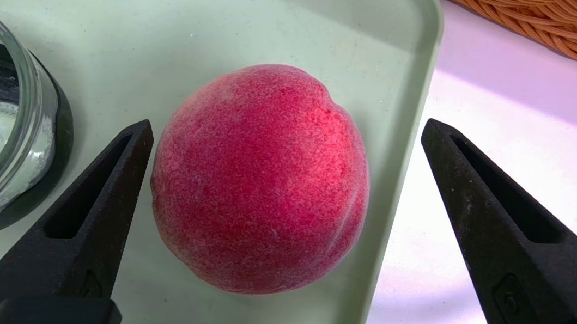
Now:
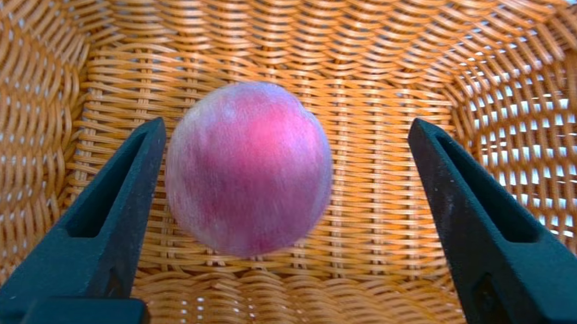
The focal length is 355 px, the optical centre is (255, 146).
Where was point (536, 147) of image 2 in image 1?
out of view
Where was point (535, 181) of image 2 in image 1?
out of view
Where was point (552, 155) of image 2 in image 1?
out of view
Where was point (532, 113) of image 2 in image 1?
out of view
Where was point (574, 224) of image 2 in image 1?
out of view
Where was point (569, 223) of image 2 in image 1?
out of view
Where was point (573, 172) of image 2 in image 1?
out of view
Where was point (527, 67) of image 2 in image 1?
out of view
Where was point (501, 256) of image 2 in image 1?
on the gripper
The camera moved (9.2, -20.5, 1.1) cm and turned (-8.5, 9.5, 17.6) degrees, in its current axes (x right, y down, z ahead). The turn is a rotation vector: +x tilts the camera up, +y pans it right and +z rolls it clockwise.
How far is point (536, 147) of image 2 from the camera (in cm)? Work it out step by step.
In image 1: out of view, so can't triangulate
Depth: about 18.2 cm
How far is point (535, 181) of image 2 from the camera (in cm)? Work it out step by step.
In image 1: out of view, so can't triangulate
Depth: about 18.2 cm
